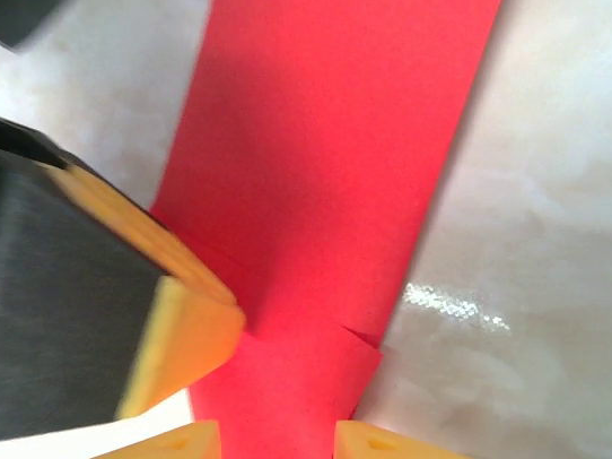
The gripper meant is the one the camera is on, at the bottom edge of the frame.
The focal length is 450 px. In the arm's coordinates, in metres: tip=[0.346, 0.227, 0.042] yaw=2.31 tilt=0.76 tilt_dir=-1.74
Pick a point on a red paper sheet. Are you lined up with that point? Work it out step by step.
Red paper sheet: pixel (324, 105)
Spot straight below the gripper: (334, 417)
Offset right in the picture ≈ 0.002 m
Offset up in the picture ≈ 0.086 m
Picture right, in the arm's axes = (cos(yaw), sin(yaw)) = (cos(2.31), sin(2.31)) = (-0.674, 0.739)
Picture up, in the arm's axes = (-sin(yaw), cos(yaw)) = (-0.739, -0.674)
Move = offset right × picture right + offset up × picture up = 0.002 × (-0.674, 0.739) + 0.086 × (-0.739, -0.674) = (-0.065, -0.056) m
New position = tip + move = (0.346, 0.227) + (-0.065, -0.056) = (0.281, 0.171) m
Length of the move = √((-0.065)² + (-0.056)²) = 0.086 m
Lined up (within 0.02 m)? 0.086 ≥ 0.02, so no
